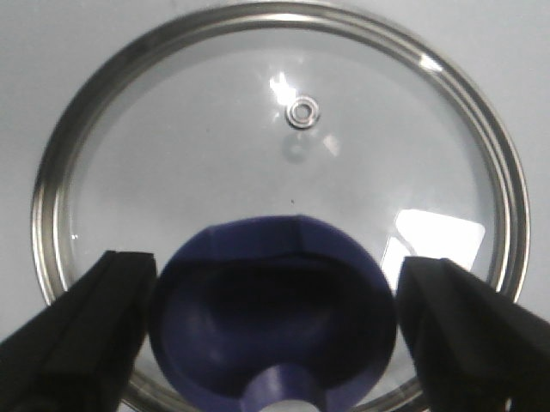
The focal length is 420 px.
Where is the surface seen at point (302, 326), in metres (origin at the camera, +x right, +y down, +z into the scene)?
(0.007, 0.035, 0.107)

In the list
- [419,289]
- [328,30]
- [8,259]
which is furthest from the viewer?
[8,259]

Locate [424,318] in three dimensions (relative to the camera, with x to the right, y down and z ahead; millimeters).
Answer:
(33, 29, 95)

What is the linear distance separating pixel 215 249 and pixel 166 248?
0.202 feet

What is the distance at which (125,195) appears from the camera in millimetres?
149

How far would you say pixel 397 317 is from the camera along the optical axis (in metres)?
0.110

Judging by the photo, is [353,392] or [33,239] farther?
[33,239]

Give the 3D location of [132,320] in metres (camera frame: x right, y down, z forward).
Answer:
(-0.031, 0.028, 0.092)

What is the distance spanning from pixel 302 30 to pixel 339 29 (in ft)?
0.037

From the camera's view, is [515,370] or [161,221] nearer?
[515,370]

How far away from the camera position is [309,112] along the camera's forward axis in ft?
0.462

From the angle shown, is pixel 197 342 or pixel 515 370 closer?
pixel 515 370

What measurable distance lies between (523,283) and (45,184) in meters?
0.172

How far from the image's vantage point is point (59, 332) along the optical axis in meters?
0.079

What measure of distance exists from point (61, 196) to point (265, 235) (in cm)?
8.8

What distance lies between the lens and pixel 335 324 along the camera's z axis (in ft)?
0.351

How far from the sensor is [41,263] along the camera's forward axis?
15.3 cm

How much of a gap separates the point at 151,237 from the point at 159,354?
0.187 ft

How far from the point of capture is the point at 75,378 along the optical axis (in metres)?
0.071

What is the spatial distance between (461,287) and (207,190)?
8.7cm

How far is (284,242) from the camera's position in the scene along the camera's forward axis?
99 millimetres

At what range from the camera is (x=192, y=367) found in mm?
106

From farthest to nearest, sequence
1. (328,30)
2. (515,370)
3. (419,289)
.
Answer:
(328,30)
(419,289)
(515,370)
